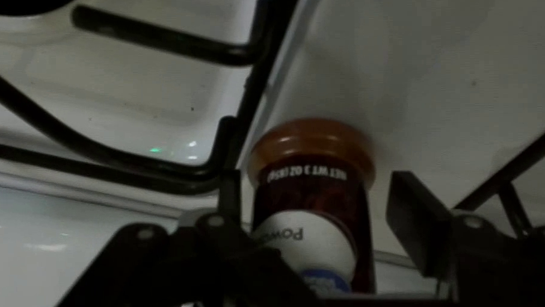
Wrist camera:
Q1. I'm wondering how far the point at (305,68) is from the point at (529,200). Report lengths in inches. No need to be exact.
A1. Around 5 in.

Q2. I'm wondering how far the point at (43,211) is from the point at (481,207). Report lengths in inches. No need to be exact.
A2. Around 8 in.

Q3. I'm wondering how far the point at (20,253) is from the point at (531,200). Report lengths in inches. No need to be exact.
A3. Around 9 in.

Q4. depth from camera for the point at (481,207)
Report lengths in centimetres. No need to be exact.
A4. Estimated at 21 cm.

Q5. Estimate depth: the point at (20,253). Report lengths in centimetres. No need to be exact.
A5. I'd estimate 20 cm.

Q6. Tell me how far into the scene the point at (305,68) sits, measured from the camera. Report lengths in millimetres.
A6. I'd say 146 mm.

